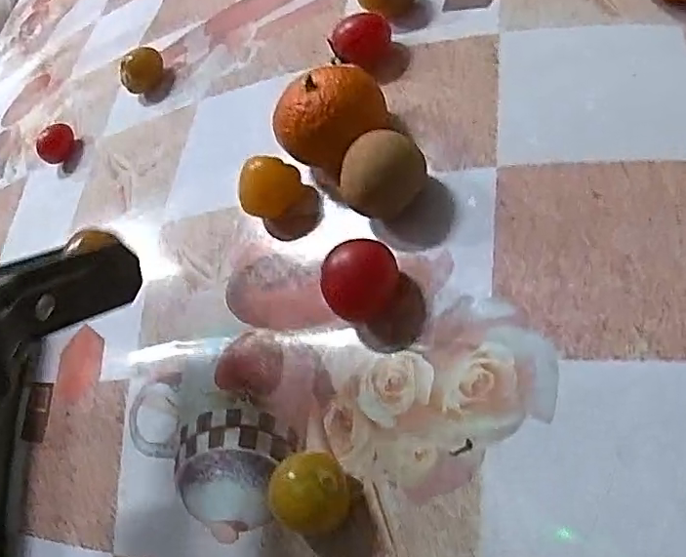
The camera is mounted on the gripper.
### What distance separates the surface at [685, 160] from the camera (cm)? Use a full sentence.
The depth of the surface at [685, 160] is 15.8 cm.

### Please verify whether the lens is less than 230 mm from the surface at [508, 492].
Yes.

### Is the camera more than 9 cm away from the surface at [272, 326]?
Yes.

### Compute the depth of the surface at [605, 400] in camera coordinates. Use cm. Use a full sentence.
In camera coordinates, the surface at [605, 400] has a depth of 14.0 cm.

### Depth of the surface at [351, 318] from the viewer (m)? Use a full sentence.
The surface at [351, 318] is at a depth of 0.172 m.

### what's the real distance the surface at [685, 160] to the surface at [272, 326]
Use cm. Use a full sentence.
Taking depth into account, the surface at [685, 160] and the surface at [272, 326] are 13.8 cm apart.

